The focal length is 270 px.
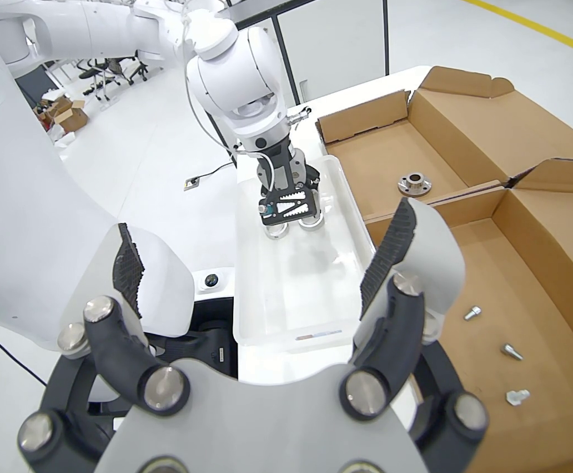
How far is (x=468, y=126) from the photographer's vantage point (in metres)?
0.479

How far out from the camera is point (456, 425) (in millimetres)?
65

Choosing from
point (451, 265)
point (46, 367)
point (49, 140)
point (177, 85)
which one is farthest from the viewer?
point (177, 85)

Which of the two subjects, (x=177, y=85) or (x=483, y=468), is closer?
(x=483, y=468)

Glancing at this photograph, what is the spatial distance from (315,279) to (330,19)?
88.0 cm

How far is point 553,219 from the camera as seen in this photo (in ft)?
1.121

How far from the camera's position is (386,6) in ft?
2.670

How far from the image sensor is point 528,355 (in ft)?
1.054

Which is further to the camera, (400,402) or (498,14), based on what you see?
(498,14)

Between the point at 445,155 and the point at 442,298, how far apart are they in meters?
0.542

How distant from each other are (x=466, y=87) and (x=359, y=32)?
19.33 inches

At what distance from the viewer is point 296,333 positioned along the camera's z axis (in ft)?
1.135

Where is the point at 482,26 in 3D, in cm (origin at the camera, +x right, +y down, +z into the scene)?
(172.3, -181.3, 208.7)

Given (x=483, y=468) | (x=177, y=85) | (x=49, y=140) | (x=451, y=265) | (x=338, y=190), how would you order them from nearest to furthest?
(x=451, y=265) < (x=483, y=468) < (x=49, y=140) < (x=338, y=190) < (x=177, y=85)

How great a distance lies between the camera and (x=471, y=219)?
16.97 inches

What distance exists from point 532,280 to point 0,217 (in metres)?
0.661

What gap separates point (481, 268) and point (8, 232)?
0.608 meters

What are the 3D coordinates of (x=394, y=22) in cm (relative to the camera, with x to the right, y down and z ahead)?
(115.8, -227.6, 259.6)

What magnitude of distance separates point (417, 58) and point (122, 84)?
465.8 centimetres

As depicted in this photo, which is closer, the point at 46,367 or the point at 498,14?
the point at 46,367

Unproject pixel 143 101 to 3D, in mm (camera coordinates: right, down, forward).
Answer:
(-2060, -1899, 3459)

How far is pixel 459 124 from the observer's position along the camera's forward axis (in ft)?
1.586

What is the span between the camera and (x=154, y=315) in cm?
43.3
